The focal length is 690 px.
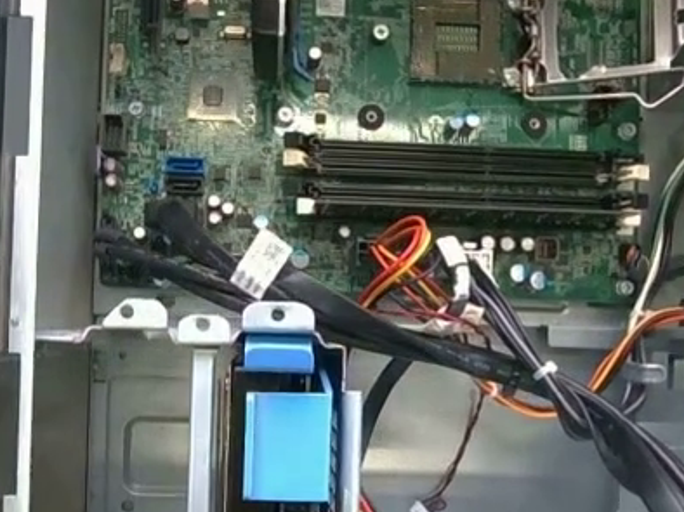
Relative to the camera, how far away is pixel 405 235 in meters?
0.268

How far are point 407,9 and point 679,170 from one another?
0.144m

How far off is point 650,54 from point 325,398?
0.791ft

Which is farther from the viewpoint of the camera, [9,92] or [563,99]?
[563,99]

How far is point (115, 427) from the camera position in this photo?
304 mm

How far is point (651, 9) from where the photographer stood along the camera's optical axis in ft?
1.054

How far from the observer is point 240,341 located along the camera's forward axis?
170mm

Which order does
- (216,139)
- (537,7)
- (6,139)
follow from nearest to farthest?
(6,139) → (216,139) → (537,7)

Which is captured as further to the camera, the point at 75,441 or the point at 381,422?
the point at 381,422

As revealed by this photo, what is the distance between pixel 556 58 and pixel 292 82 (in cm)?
11.8

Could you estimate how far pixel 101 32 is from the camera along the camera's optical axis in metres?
0.311

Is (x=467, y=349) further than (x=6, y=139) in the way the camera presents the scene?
Yes

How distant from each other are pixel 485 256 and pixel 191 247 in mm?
124

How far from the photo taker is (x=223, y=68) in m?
0.314

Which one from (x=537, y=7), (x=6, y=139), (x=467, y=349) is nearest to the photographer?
(x=6, y=139)

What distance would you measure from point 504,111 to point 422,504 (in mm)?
185

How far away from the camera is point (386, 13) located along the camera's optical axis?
1.071 feet

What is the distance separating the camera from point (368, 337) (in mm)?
244

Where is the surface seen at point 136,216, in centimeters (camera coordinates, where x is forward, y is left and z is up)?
(30.0, 9.1, 1.8)

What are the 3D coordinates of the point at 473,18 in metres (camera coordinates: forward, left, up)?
(0.330, -0.059, 0.108)

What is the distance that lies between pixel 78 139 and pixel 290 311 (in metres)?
0.151

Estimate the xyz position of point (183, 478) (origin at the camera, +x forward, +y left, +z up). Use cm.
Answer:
(30.6, 7.3, -10.3)

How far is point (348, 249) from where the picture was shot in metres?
0.311
